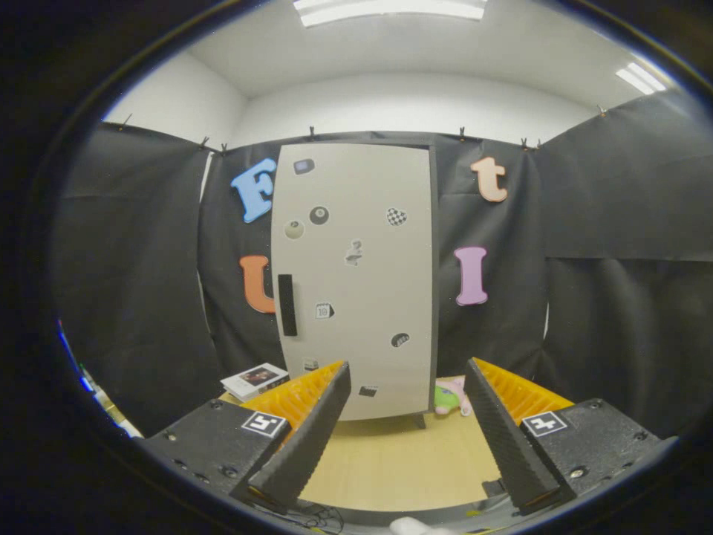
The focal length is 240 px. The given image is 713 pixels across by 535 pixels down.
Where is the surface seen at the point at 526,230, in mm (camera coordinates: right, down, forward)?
(833, -225, 990)

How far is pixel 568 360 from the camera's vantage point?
2.407ft

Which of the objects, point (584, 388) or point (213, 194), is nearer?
point (584, 388)

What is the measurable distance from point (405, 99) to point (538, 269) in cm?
133.5

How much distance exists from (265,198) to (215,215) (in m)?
0.313

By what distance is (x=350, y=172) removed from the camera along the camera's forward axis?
486 mm

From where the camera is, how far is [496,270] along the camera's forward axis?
3.376 feet

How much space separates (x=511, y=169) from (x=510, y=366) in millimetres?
1232

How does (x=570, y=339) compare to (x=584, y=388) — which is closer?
(x=584, y=388)

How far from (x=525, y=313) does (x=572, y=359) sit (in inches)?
14.84

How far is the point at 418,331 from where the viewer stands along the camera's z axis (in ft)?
1.624

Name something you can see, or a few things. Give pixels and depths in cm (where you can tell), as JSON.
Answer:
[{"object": "light wooden floor", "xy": [395, 461]}, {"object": "slim black vertical bar handle", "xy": [287, 305], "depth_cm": 50.1}, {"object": "tall pale-grey shoe cabinet", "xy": [354, 281], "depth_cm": 49.6}, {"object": "white booklet", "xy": [255, 380], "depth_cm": 75.8}]

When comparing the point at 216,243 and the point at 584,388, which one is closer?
the point at 584,388

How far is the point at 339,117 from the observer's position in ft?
3.733

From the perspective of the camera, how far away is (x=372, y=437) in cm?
58.1

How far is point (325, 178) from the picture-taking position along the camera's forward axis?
49.0 cm

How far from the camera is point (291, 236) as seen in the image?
0.501m

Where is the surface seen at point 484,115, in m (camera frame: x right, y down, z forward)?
(0.684, -1.053, 1.015)
